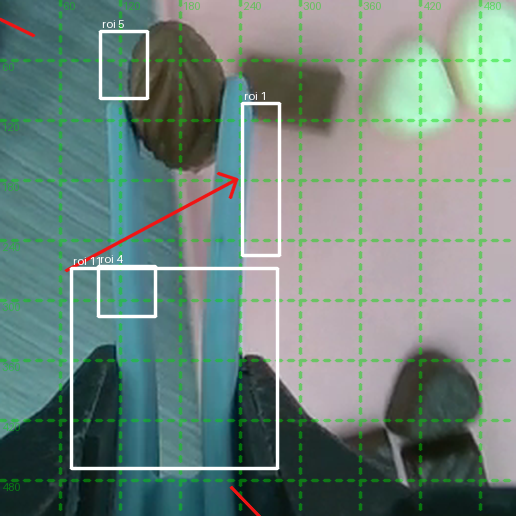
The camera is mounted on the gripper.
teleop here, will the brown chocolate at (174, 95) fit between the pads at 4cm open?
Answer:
Yes
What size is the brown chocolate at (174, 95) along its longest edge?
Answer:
3.4cm
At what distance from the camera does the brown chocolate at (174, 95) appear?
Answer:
17.5cm
